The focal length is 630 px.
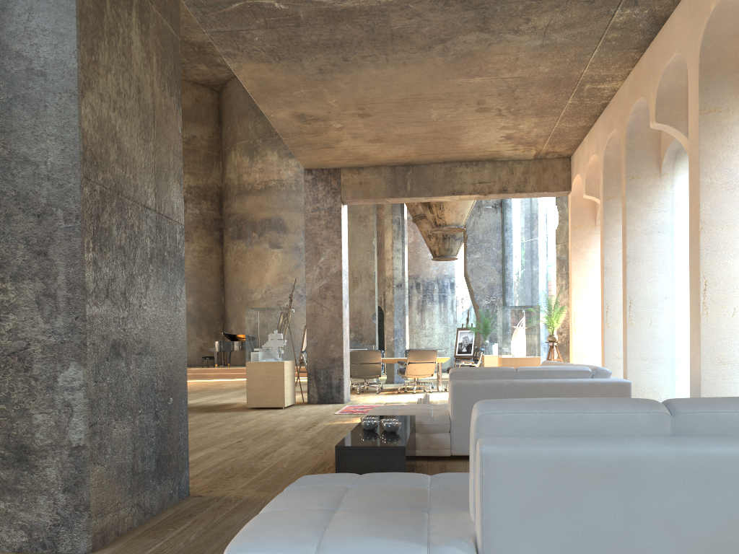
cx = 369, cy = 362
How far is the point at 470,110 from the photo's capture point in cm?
791

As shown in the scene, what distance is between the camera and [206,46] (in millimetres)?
22117

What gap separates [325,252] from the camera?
10.4m

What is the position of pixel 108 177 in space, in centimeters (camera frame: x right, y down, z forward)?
(-121, -86, 295)

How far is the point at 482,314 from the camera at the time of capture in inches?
624

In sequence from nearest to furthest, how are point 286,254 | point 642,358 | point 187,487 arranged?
1. point 187,487
2. point 642,358
3. point 286,254

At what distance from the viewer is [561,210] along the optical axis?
14.2m

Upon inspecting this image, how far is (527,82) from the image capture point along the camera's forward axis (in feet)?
23.4

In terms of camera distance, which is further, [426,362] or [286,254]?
[286,254]

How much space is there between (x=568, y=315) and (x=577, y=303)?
4.23 m

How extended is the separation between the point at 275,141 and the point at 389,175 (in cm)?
1531

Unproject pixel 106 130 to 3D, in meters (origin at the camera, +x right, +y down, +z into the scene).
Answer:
(-1.22, -1.08, 2.93)

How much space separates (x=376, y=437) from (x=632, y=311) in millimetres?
4705

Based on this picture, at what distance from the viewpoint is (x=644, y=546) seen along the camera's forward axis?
5.20 feet

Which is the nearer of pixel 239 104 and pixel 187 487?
pixel 187 487

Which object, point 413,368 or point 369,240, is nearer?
point 413,368

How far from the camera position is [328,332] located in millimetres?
10411

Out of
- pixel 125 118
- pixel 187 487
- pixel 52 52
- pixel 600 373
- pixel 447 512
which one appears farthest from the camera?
pixel 600 373

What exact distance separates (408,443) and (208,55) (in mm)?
23117

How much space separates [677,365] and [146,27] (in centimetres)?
2807

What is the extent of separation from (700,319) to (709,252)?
549 millimetres

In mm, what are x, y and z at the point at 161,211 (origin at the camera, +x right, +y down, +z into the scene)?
(-1153, -836, 3511)

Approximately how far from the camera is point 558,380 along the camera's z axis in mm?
4828
